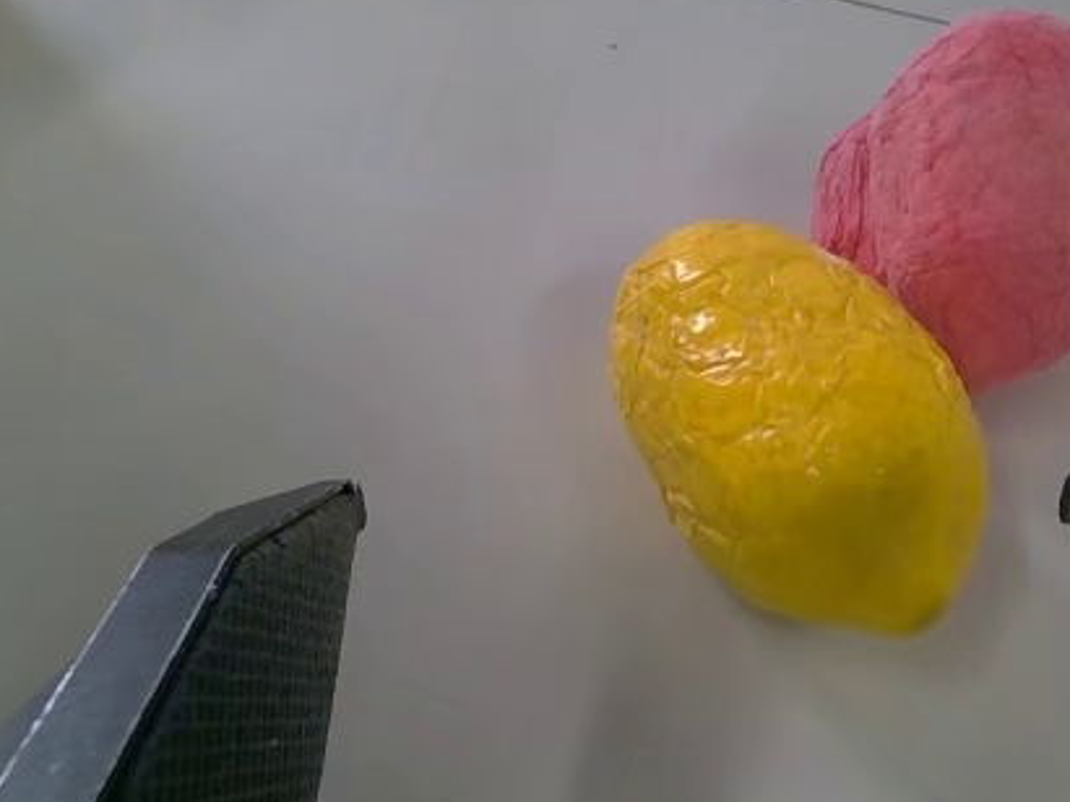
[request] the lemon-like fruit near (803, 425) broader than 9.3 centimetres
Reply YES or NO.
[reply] NO
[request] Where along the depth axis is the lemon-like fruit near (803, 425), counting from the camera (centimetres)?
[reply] 13.2
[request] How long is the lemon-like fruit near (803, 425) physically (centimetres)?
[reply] 6.6
